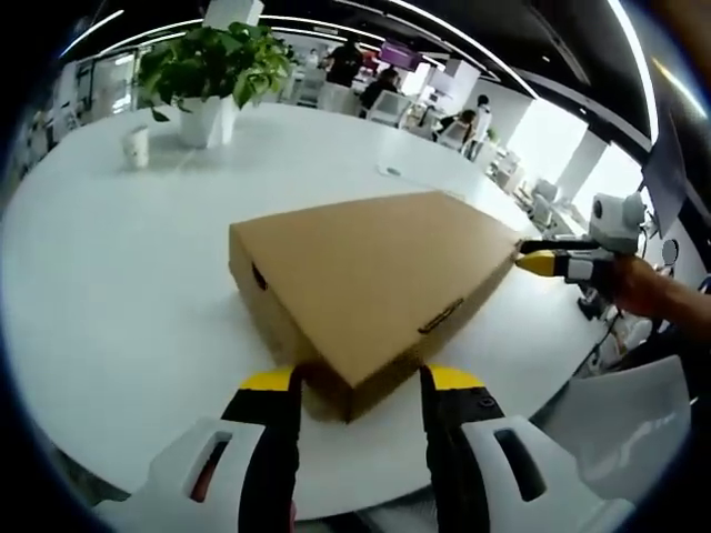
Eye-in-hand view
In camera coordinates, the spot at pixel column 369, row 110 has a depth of 2302mm.
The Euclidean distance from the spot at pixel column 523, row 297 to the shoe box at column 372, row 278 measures 434mm.
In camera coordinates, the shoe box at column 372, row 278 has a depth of 125mm.
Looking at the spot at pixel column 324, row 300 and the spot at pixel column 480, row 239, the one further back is the spot at pixel column 480, row 239.
